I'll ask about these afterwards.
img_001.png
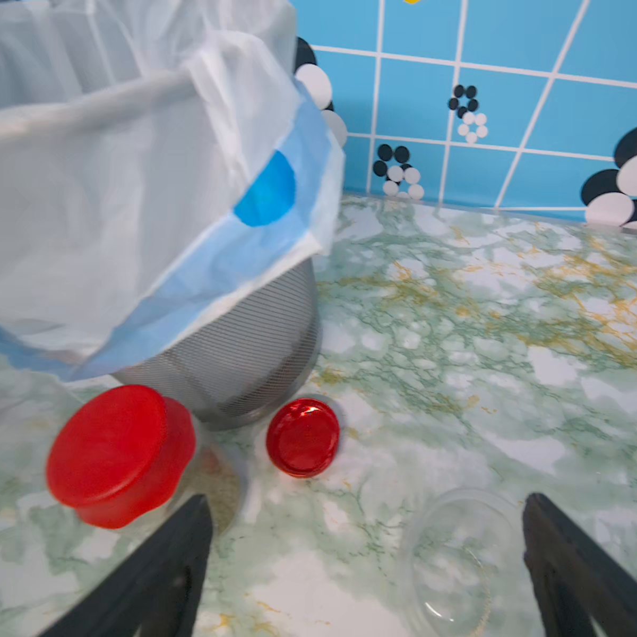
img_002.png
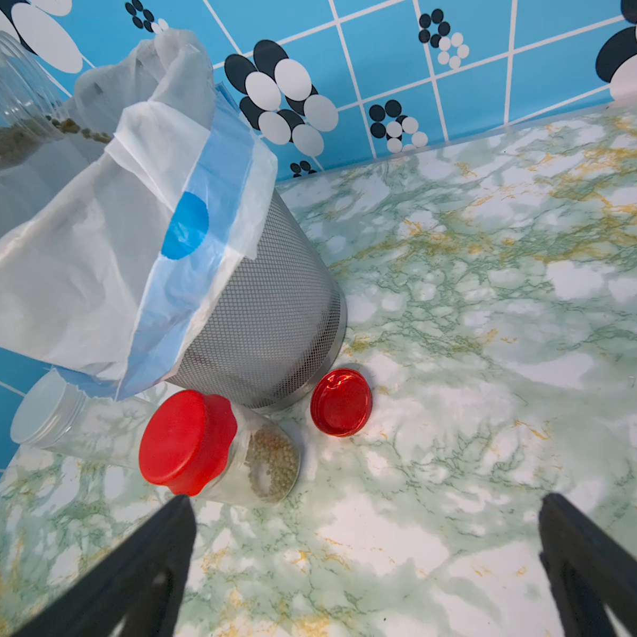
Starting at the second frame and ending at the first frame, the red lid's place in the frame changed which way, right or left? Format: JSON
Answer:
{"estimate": "right"}
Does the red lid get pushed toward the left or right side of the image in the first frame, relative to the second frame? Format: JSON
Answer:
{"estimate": "right"}
